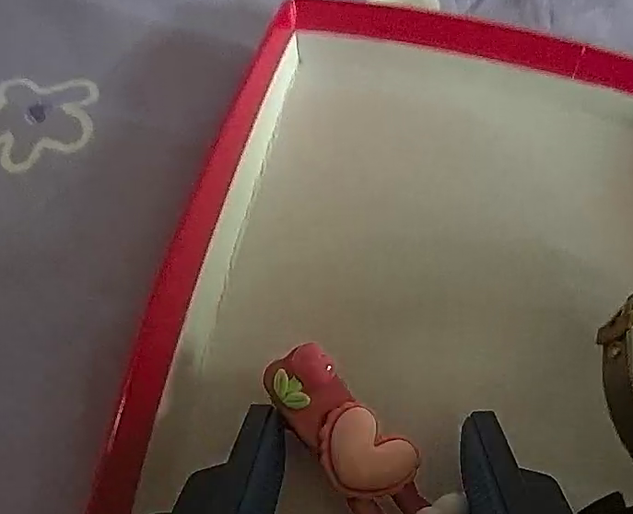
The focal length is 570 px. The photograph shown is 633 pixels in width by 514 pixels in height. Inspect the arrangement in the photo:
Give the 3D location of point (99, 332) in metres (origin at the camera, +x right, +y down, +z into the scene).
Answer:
(-0.052, 0.018, 0.128)

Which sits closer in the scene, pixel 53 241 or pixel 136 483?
pixel 136 483

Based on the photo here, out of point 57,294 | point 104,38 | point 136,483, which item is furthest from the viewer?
point 104,38

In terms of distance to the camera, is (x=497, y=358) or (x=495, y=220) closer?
(x=497, y=358)

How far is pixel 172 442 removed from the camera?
0.391 ft

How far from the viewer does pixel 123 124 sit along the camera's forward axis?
0.158 meters

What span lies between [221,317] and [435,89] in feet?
0.331

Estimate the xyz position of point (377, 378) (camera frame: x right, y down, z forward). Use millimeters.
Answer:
(14, 29, 133)

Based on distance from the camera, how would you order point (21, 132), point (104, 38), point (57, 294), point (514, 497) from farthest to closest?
point (104, 38), point (21, 132), point (57, 294), point (514, 497)

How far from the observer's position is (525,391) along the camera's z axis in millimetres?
131

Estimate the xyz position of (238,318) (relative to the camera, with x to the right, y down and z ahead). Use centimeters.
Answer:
(-2.0, 1.5, 14.0)

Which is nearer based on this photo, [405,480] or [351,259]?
[405,480]

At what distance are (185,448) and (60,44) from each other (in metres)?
0.139

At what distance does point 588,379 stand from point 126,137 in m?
0.143

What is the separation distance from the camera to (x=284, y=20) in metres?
0.167

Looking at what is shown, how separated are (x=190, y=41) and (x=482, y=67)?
0.098m

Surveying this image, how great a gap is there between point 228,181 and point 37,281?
5.6 centimetres

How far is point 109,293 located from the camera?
133 mm

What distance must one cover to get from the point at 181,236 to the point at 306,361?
0.128 feet

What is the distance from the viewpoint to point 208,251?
136mm

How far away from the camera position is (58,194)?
0.474ft

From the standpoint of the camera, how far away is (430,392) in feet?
0.432

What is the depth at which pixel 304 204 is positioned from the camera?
0.158 m
